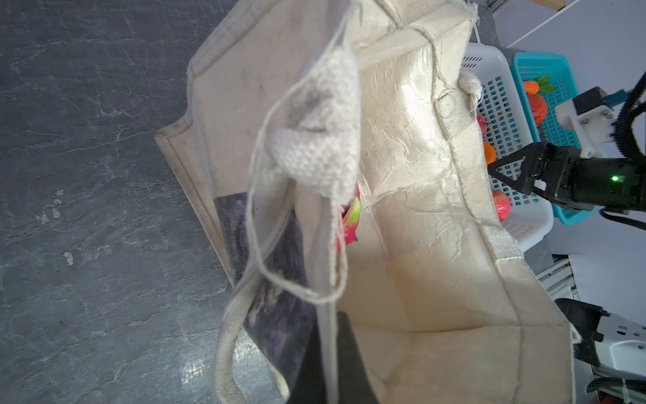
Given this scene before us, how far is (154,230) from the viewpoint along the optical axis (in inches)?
10.95

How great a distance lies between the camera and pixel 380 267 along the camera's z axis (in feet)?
1.090

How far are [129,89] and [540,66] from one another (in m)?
0.829

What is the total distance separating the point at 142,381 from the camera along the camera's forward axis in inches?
10.05

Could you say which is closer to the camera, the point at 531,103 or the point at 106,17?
the point at 106,17

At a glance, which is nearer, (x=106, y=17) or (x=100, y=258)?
(x=100, y=258)

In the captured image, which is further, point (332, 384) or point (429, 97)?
point (429, 97)

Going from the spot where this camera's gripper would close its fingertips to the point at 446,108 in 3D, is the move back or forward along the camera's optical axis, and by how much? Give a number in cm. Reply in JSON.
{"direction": "forward", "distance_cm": 13.5}

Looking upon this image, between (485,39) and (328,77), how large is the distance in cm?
81.1

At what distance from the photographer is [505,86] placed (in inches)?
17.67

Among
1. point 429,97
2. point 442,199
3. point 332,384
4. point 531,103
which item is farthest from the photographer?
point 531,103

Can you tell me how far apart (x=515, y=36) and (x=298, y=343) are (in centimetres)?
94.4

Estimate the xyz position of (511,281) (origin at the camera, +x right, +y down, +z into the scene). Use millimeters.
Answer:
(195, 81, 237)

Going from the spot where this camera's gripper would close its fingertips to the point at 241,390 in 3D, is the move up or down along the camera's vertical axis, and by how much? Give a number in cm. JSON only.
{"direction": "down", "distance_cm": 17.9}

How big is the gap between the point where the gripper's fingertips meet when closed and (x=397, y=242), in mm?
245

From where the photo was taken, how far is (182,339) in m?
0.274

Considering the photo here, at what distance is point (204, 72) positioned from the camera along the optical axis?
0.145 metres

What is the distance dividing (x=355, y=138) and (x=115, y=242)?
1.076ft

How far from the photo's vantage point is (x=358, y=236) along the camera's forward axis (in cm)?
34.1

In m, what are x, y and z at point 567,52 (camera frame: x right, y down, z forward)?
(0.622, -0.354, 0.582)

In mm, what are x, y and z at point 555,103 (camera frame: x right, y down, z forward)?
(599, -231, 587)

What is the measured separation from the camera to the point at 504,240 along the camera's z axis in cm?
24.3

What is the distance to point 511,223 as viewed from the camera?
0.454 metres

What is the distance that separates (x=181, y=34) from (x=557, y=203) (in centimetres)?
56.4

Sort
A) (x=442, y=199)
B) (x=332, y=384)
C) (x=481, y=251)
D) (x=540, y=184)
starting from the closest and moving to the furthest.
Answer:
(x=332, y=384), (x=481, y=251), (x=442, y=199), (x=540, y=184)

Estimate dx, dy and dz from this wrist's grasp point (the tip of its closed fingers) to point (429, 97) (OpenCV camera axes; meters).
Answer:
(0.103, -0.144, 0.130)

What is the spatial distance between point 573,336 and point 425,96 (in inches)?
9.70
